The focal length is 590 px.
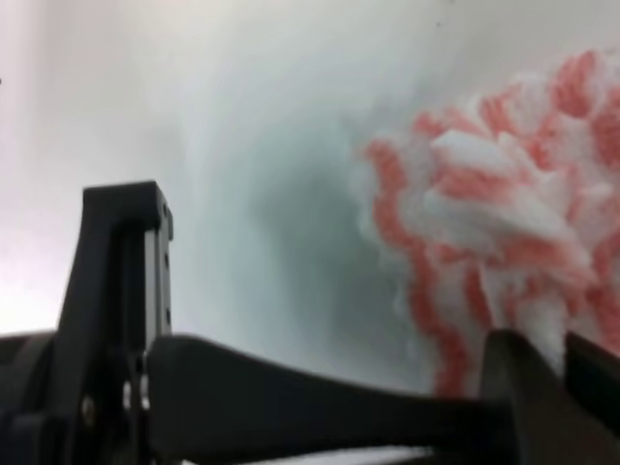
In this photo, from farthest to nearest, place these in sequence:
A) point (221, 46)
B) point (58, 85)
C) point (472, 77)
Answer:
point (58, 85)
point (221, 46)
point (472, 77)

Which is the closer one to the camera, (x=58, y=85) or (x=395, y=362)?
(x=395, y=362)

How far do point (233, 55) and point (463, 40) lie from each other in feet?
0.216

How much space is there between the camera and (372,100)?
148 mm

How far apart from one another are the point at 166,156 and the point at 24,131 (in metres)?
0.071

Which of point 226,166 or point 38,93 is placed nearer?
point 226,166

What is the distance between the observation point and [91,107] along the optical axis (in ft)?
0.665

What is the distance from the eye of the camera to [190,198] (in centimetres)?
18.5

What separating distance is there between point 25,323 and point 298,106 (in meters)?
0.151

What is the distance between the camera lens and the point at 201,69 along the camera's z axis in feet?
0.576

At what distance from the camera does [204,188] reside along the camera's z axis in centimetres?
18.1

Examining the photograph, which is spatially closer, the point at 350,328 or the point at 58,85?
the point at 350,328

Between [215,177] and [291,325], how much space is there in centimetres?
5.0

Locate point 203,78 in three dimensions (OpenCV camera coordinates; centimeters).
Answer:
(-2.8, -5.1, 17.5)

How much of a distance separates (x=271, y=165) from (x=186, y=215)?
0.037 meters

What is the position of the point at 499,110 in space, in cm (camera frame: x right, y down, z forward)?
(4.6, -3.2, 13.8)

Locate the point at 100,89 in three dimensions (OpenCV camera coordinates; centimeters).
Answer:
(-6.7, -5.4, 20.0)

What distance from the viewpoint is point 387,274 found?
0.156 m

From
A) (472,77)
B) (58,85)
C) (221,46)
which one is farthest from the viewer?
(58,85)

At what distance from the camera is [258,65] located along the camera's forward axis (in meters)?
0.164

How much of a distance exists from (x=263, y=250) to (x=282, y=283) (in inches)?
0.45

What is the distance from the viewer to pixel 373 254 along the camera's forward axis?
15.5cm

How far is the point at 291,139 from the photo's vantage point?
162 mm
